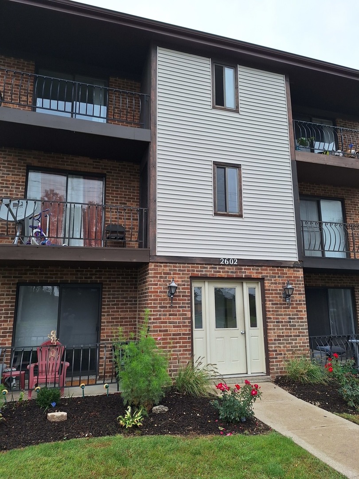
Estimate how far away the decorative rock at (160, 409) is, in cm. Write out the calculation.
Opposite edges: (152, 410), (168, 408)
True span ≈ 26.4 cm
Span in the image = √((168 − 152)² + (410 − 408)²) = 16 px
Focal length ≈ 350 px
Depth = focal length × true span / span in the image = 350 × 26.4 / 16 = 577.5 cm
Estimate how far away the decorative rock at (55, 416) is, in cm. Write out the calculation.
Opposite edges: (46, 417), (67, 416)
True span ≈ 29.7 cm
Span in the image = √((67 − 46)² + (417 − 416)²) = 21 px
Depth = focal length × true span / span in the image = 350 × 29.7 / 21 = 495.0 cm
